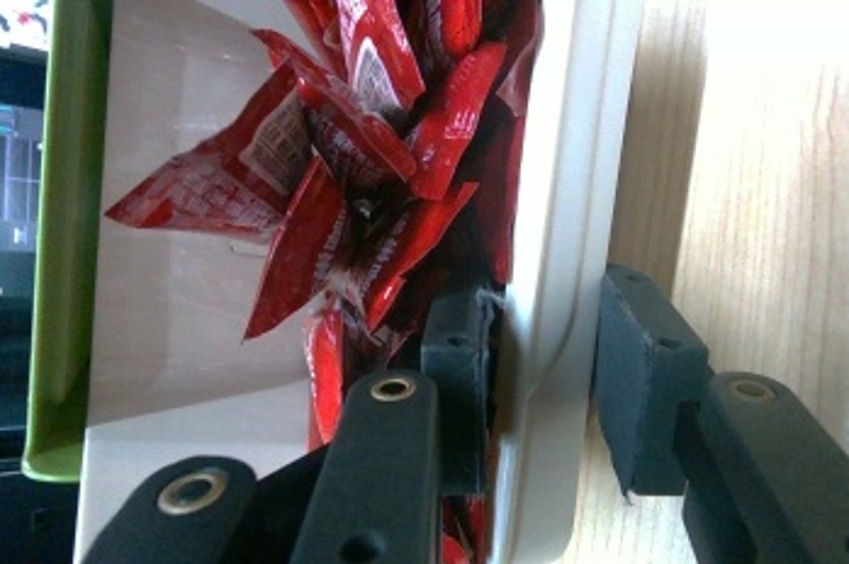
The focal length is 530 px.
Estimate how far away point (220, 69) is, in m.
0.17
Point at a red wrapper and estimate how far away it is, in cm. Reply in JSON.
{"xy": [385, 79], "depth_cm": 10.1}
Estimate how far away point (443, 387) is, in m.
0.08
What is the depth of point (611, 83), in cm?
9.4
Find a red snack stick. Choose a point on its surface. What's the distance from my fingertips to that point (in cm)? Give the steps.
Where the fingertips would meet: at (536, 327), depth ~ 11.4 cm
Red snack stick: at (446, 127), depth ~ 9.6 cm
Forward = object depth - fingertip depth = 9.6 - 11.4 = -1.8 cm
Right of the fingertips ~ -1.8 cm
Down from the fingertips ~ -3.7 cm
Straight-line distance = sqrt(forward**2 + right**2 + down**2) = sqrt((-1.8)**2 + (-1.8)**2 + (-3.7)**2) = 4.5 cm
